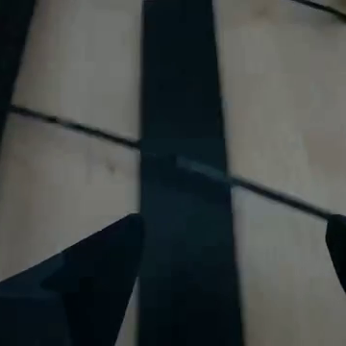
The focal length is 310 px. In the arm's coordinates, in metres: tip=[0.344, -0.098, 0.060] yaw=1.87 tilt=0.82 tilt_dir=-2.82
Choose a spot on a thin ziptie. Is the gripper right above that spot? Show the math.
Thin ziptie: at (211, 176)
Where the gripper would land: (228, 259)
Error right in the image: about -0.008 m
Error up in the image: about 0.045 m
Image right, in the arm's axes = (cos(yaw), sin(yaw)) = (cos(1.87), sin(1.87)) = (-0.295, 0.956)
Image up, in the arm's axes = (-sin(yaw), cos(yaw)) = (-0.956, -0.295)
Move = error right * image right + error up * image up = -0.008 * (-0.295, 0.956) + 0.045 * (-0.956, -0.295) = (-0.041, -0.021) m
New position = tip + move = (0.344, -0.098) + (-0.041, -0.021) = (0.303, -0.119) m
Distance to move = sqrt((-0.041)^2 + (-0.021)^2) = 0.046 m
Lined up (within 0.02 m)? 0.046 >= 0.02, so no
